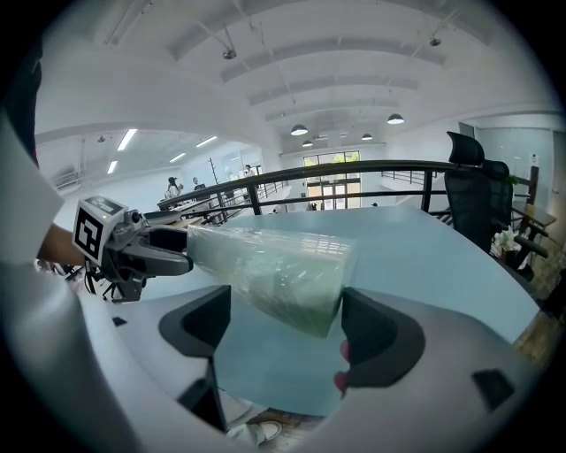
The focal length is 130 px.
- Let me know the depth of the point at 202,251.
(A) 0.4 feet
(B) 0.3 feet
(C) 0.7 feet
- (A) 0.4 feet
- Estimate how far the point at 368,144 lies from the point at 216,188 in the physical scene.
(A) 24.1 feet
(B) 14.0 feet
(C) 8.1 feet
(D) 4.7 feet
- (A) 24.1 feet
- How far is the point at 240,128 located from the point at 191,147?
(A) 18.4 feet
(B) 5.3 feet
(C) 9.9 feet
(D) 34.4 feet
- (C) 9.9 feet
